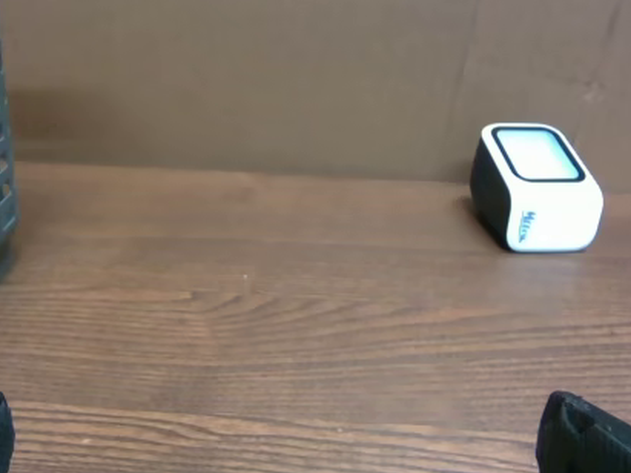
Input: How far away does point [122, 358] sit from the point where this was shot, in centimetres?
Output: Estimated at 32.8 cm.
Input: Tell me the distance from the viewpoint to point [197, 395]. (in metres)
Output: Point [197, 395] sits about 0.307 m away.
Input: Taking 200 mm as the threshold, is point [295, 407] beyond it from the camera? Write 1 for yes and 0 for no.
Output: 1
